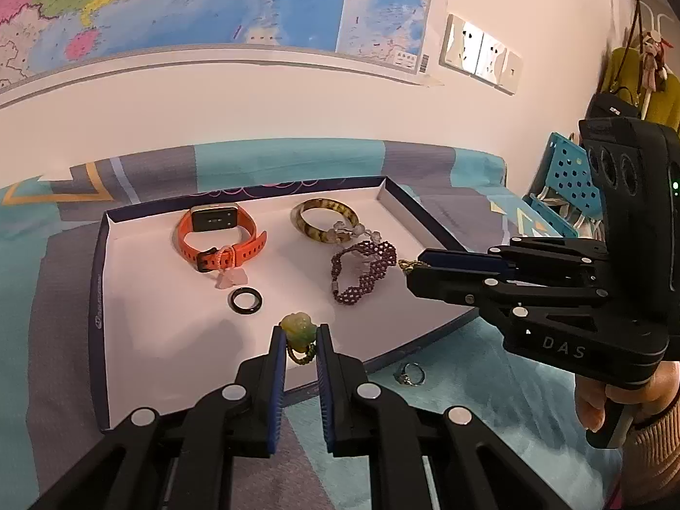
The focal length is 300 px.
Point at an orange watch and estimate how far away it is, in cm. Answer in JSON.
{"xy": [211, 216], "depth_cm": 24.8}
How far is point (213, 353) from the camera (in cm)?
17.5
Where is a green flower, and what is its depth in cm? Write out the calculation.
Pixel: (299, 330)
Edges: (287, 315), (309, 344)
Size in the image = √((309 − 287)² + (344 − 315)²) = 36 px
Actual size ≈ 1.6 cm
Distance = focal length × actual size / size in the image = 300 × 1.6 / 36 = 13.3 cm
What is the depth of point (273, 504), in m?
0.115
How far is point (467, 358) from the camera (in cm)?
19.4
